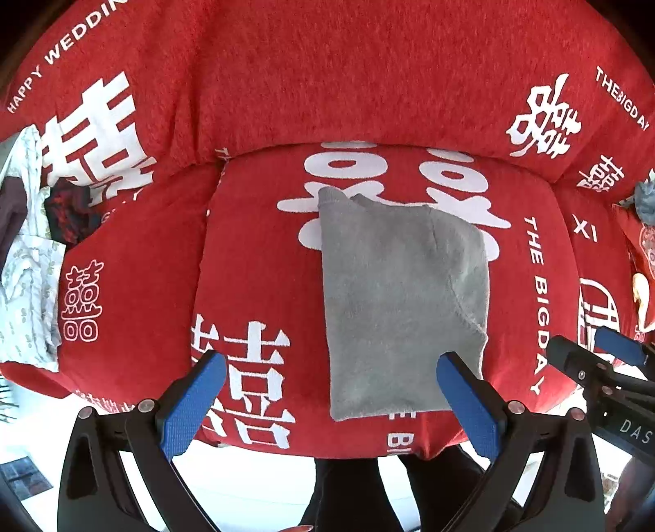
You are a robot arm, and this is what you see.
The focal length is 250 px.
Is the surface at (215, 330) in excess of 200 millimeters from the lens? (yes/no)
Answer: yes
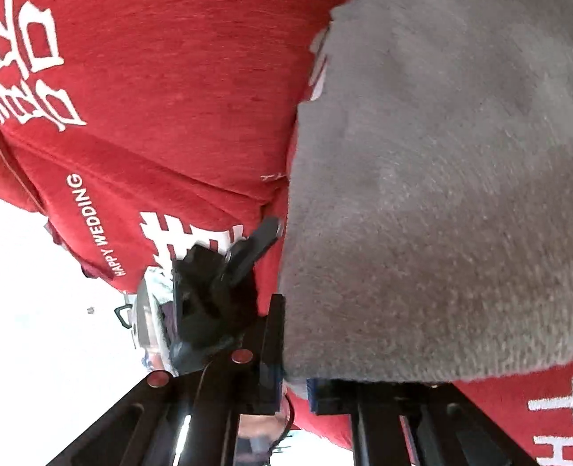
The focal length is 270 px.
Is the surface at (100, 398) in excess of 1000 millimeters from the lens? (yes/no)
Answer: yes
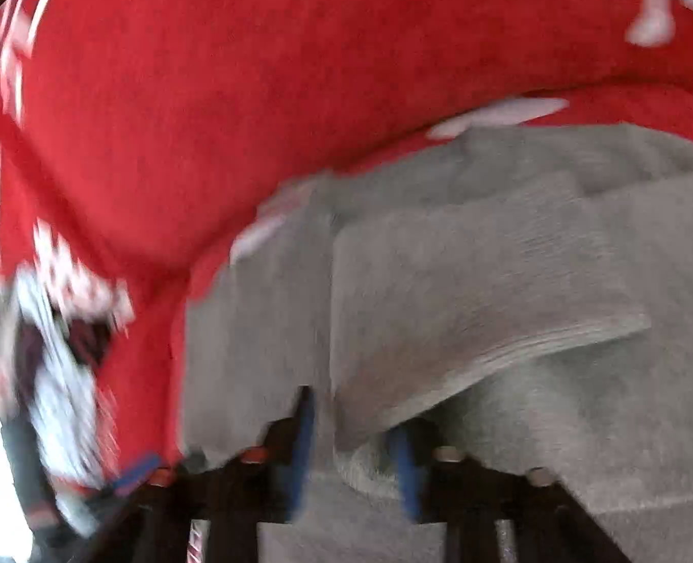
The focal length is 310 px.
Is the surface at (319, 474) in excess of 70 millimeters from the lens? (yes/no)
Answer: yes
